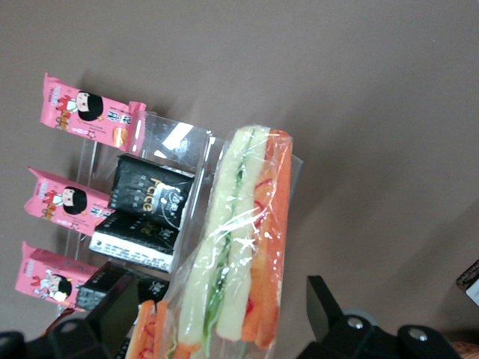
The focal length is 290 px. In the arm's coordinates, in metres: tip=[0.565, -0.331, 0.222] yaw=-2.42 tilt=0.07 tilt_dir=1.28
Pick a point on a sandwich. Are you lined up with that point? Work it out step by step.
Sandwich: pixel (243, 232)
Going straight down, the gripper lands at: (224, 278)
Gap right in the picture ~ 0.010 m
Gap up in the picture ~ 0.022 m
Picture right, in the arm's axes = (cos(yaw), sin(yaw)) = (cos(-2.42), sin(-2.42)) = (-0.751, -0.661)
Picture up, in the arm's axes = (-sin(yaw), cos(yaw)) = (0.661, -0.751)
Move = gap right * picture right + gap up * picture up = 0.010 * (-0.751, -0.661) + 0.022 * (0.661, -0.751) = (0.007, -0.023) m
New position = tip + move = (0.565, -0.331) + (0.007, -0.023) = (0.572, -0.354) m
Length of the move = sqrt(0.007**2 + (-0.023)**2) = 0.024 m
Lined up (within 0.02 m)? 0.024 >= 0.02, so no
